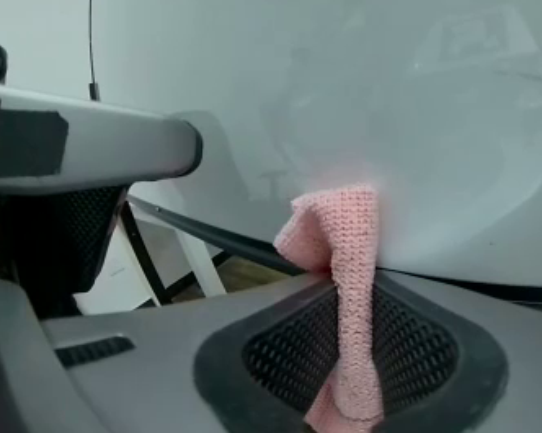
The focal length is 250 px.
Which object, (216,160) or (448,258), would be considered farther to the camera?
(216,160)

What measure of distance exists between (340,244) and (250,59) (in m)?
0.10

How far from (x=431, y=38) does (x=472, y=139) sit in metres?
0.04

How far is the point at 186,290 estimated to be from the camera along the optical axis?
5.893ft

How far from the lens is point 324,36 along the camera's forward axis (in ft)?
0.26

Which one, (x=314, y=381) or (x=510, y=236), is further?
(x=314, y=381)

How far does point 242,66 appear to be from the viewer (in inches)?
4.87

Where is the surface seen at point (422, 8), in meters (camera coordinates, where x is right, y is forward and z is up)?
(0.042, 0.048, 0.063)

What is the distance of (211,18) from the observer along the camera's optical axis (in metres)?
0.13

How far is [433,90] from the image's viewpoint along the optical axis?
0.06 meters

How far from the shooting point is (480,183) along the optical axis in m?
0.06

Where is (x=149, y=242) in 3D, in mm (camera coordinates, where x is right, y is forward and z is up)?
(-757, 1619, -178)

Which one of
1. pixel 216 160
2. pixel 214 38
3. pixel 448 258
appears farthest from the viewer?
pixel 216 160

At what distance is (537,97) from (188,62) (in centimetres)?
20.7

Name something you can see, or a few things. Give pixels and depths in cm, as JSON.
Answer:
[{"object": "cloth", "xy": [343, 232], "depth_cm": 9.7}]

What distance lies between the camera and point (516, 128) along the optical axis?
0.139ft

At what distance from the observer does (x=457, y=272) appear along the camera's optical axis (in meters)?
0.09

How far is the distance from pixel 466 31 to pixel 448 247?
7.7cm
